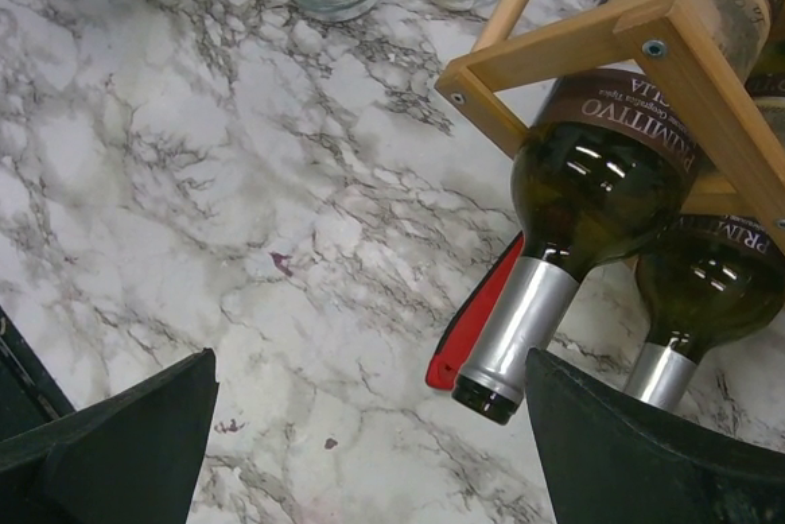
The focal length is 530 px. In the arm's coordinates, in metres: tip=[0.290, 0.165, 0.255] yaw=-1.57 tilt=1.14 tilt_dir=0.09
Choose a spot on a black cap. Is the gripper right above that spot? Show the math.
Black cap: at (494, 406)
Spot straight below the gripper: (445, 406)
Error right in the picture: about 0.035 m
Error up in the picture: about -0.008 m
Picture right, in the arm's axes = (cos(yaw), sin(yaw)) = (cos(-1.57), sin(-1.57)) = (0.001, -1.000)
Picture up, in the arm's axes = (-sin(yaw), cos(yaw)) = (1.000, 0.001)
Move = error right * picture right + error up * picture up = 0.035 * (0.001, -1.000) + (-0.008) * (1.000, 0.001) = (-0.008, -0.035) m
New position = tip + move = (0.290, 0.165) + (-0.008, -0.035) = (0.282, 0.130) m
Length of the move = sqrt((-0.008)^2 + (-0.035)^2) = 0.036 m
Lined up (within 0.02 m)? 0.036 >= 0.02, so no
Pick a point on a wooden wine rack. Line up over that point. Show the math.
Wooden wine rack: at (760, 183)
Spot straight below the gripper: (445, 406)
Error right in the picture: about 0.138 m
Error up in the picture: about 0.071 m
Picture right, in the arm's axes = (cos(yaw), sin(yaw)) = (cos(-1.57), sin(-1.57)) = (0.001, -1.000)
Picture up, in the arm's axes = (-sin(yaw), cos(yaw)) = (1.000, 0.001)
Move = error right * picture right + error up * picture up = 0.138 * (0.001, -1.000) + 0.071 * (1.000, 0.001) = (0.071, -0.138) m
New position = tip + move = (0.290, 0.165) + (0.071, -0.138) = (0.361, 0.027) m
Length of the move = sqrt(0.071^2 + (-0.138)^2) = 0.155 m
Lined up before moving (within 0.02 m)? 0.155 >= 0.02, so no
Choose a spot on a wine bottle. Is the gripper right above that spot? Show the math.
Wine bottle: at (607, 162)
Spot straight below the gripper: (445, 406)
Error right in the picture: about 0.084 m
Error up in the picture: about 0.083 m
Picture right, in the arm's axes = (cos(yaw), sin(yaw)) = (cos(-1.57), sin(-1.57)) = (0.001, -1.000)
Picture up, in the arm's axes = (-sin(yaw), cos(yaw)) = (1.000, 0.001)
Move = error right * picture right + error up * picture up = 0.084 * (0.001, -1.000) + 0.083 * (1.000, 0.001) = (0.083, -0.084) m
New position = tip + move = (0.290, 0.165) + (0.083, -0.084) = (0.373, 0.081) m
Length of the move = sqrt(0.083^2 + (-0.084)^2) = 0.118 m
Lined up (within 0.02 m)? 0.118 >= 0.02, so no
